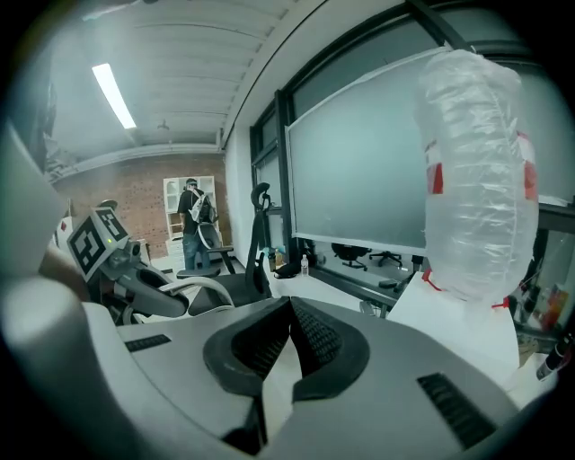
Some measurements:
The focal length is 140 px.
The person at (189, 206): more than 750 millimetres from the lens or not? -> yes
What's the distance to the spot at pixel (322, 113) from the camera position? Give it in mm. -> The distance between the lens and the spot at pixel (322, 113) is 949 millimetres.
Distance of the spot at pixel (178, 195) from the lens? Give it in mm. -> The spot at pixel (178, 195) lies at roughly 2146 millimetres from the camera.
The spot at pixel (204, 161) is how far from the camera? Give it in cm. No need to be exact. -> The estimated depth of the spot at pixel (204, 161) from the camera is 258 centimetres.
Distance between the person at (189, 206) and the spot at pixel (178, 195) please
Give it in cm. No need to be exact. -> Going straight from the person at (189, 206) to the spot at pixel (178, 195) covers 79 centimetres.
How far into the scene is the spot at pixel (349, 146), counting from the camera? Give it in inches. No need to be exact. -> Measured from the camera, the spot at pixel (349, 146) is 33 inches away.
